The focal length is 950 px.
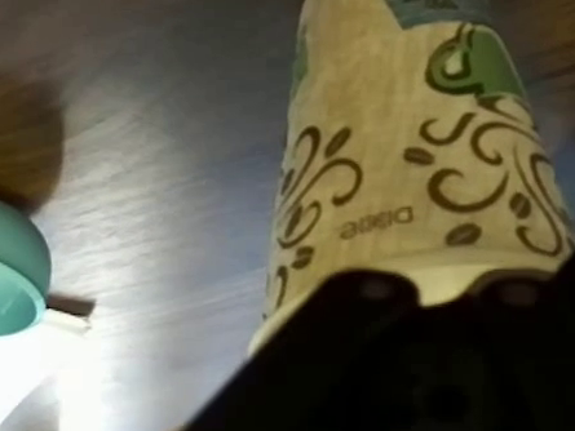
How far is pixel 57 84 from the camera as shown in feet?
1.035

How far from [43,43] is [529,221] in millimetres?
165

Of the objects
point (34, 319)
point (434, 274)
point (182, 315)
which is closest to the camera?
point (434, 274)

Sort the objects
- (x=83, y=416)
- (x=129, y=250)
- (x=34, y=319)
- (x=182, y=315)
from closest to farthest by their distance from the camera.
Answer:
1. (x=34, y=319)
2. (x=129, y=250)
3. (x=182, y=315)
4. (x=83, y=416)

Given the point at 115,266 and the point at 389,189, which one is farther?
the point at 115,266

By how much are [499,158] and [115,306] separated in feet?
0.845

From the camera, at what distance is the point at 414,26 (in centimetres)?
24.4

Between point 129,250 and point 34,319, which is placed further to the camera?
point 129,250

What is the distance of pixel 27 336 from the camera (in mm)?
441

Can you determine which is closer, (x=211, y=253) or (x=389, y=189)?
(x=389, y=189)

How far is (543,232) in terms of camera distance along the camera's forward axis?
0.679 ft

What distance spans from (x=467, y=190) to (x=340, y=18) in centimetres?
7.4

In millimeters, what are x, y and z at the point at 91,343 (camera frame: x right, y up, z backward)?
(-88, -58, -466)

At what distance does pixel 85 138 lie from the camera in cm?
33.8

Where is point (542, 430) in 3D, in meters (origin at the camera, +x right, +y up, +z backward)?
(0.025, -0.021, -0.091)

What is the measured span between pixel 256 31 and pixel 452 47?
3.02 inches

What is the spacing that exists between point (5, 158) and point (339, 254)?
17.9 centimetres

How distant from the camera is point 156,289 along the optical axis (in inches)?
16.74

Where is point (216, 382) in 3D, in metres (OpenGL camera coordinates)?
(-0.034, -0.085, -0.508)

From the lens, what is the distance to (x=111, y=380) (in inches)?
19.65

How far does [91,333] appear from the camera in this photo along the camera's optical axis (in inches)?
17.97

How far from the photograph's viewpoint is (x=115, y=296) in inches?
16.95

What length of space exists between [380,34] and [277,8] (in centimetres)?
5.2
